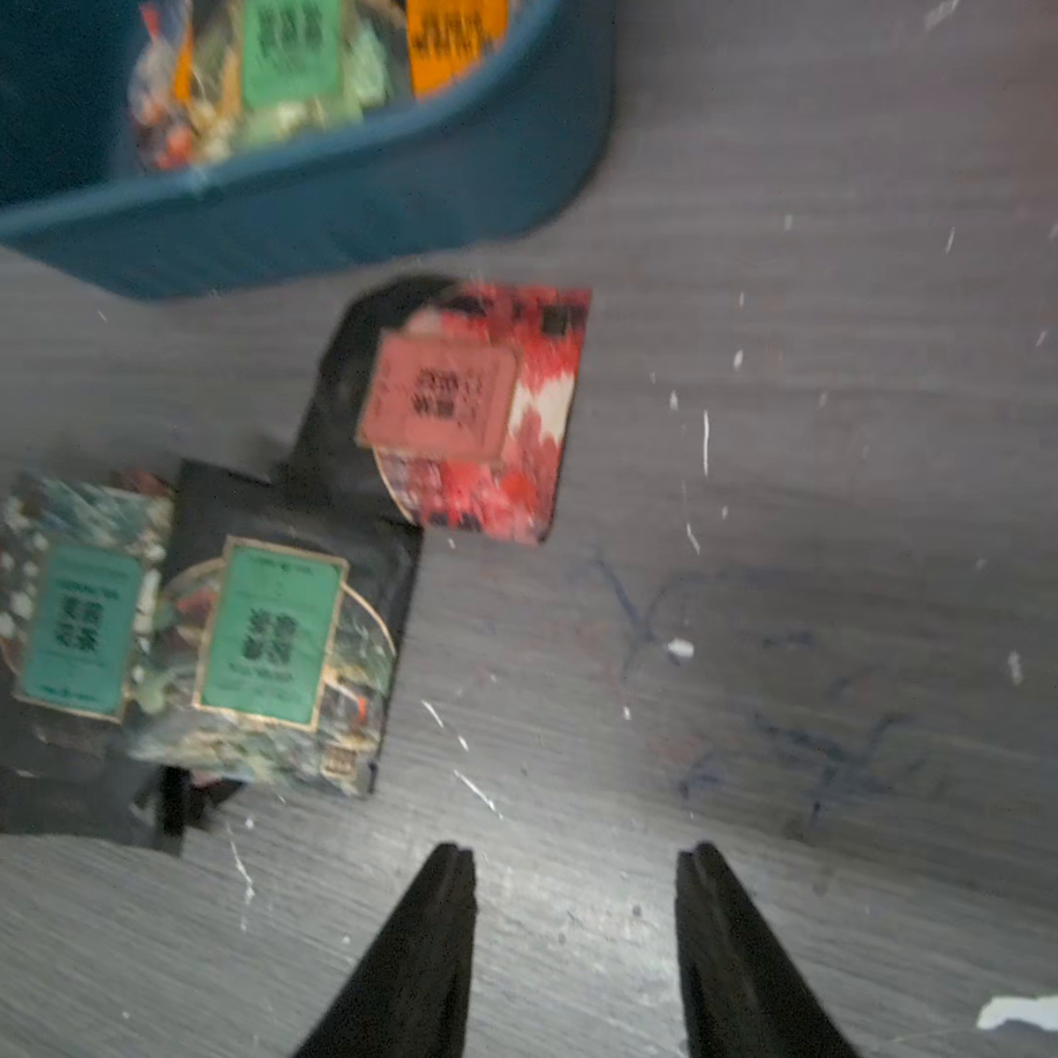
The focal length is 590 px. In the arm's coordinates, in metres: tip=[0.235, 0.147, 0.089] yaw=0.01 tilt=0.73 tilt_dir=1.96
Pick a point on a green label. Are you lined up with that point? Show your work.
Green label: at (90, 589)
Spot straight below the gripper: (678, 785)
Gap right in the picture ≈ -0.180 m
Gap up in the picture ≈ 0.050 m
Picture right, in the arm's axes = (cos(yaw), sin(yaw)) = (cos(0.01), sin(0.01)) = (1.000, 0.010)
Picture up, in the arm's axes = (-sin(yaw), cos(yaw)) = (-0.010, 1.000)
Move = gap right × picture right + gap up × picture up = -0.180 × (1.000, 0.010) + 0.050 × (-0.010, 1.000) = (-0.180, 0.048) m
Goal = tip + move = (0.235, 0.147) + (-0.180, 0.048) = (0.055, 0.195) m
Length of the move = √((-0.180)² + 0.048²) = 0.186 m
Lined up (within 0.02 m)? 0.186 ≥ 0.02, so no
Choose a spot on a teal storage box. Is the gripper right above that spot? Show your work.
Teal storage box: at (454, 170)
Spot straight below the gripper: (678, 785)
Gap right in the picture ≈ -0.048 m
Gap up in the picture ≈ 0.151 m
Picture right, in the arm's axes = (cos(yaw), sin(yaw)) = (cos(0.01), sin(0.01)) = (1.000, 0.010)
Picture up, in the arm's axes = (-sin(yaw), cos(yaw)) = (-0.010, 1.000)
Move = gap right × picture right + gap up × picture up = -0.048 × (1.000, 0.010) + 0.151 × (-0.010, 1.000) = (-0.050, 0.151) m
Goal = tip + move = (0.235, 0.147) + (-0.050, 0.151) = (0.185, 0.298) m
Length of the move = √((-0.050)² + 0.151²) = 0.159 m
Lined up (within 0.02 m)? 0.159 ≥ 0.02, so no
